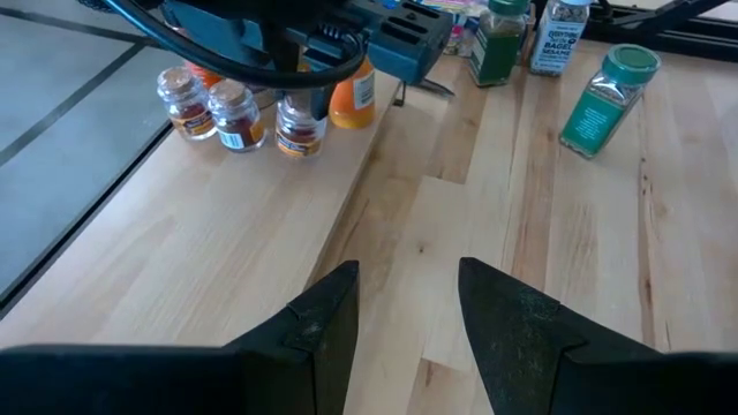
1. Is it wrong to say that the green-lidded jar near (631,63) sits right of the orange jar near (352,99) from the camera's point of view?
no
2. Does a tool sliding straight from the orange jar near (352,99) to the green-lidded jar near (631,63) move toward the image's left edge?
no
